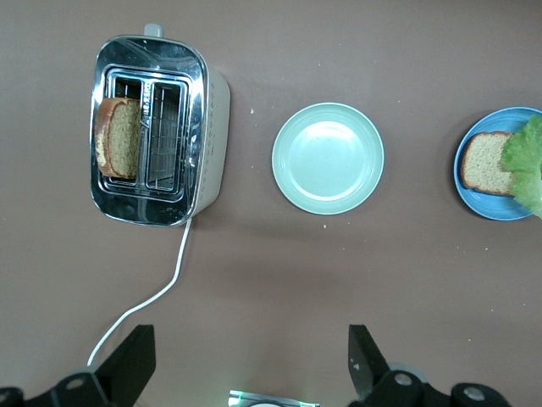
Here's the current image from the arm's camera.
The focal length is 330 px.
A hand reaching in from which edge of the photo is less likely to knock the toaster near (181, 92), left or right? Format: JSON
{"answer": "right"}
Does the toaster lie within pixel columns width / 2 to width? Format: JSON
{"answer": "no"}
